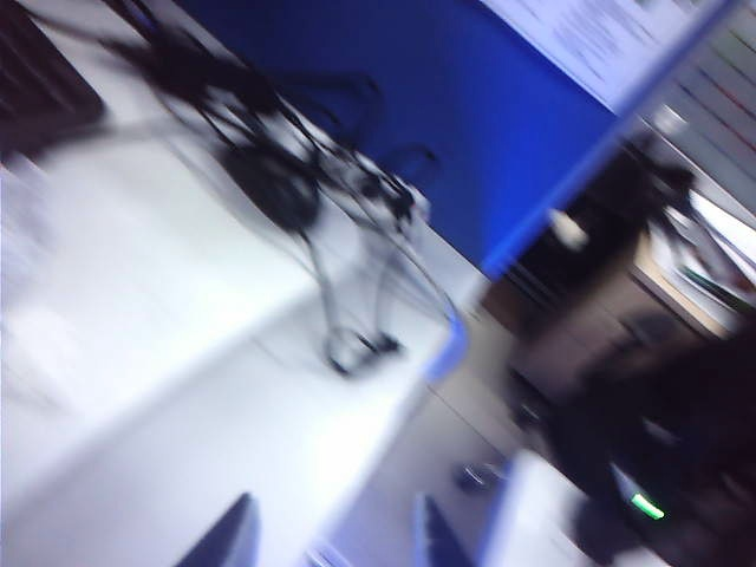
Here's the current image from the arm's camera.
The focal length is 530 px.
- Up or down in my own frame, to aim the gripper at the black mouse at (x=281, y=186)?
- Down.
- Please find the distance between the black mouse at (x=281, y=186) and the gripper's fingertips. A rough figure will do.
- 0.38 metres.
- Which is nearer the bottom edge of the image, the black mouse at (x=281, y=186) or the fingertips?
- The fingertips.
